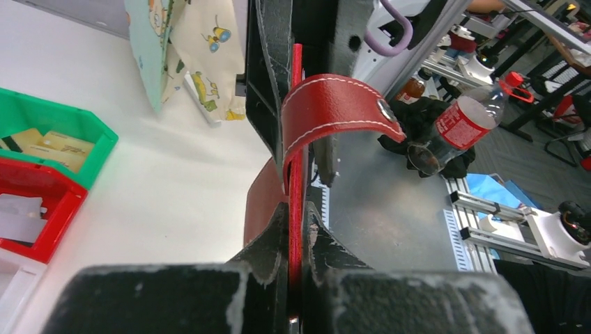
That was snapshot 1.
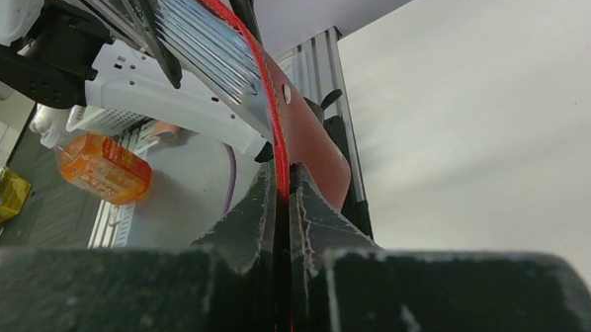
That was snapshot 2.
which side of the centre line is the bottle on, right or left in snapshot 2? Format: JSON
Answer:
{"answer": "left"}
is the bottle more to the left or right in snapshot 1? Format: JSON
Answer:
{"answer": "right"}
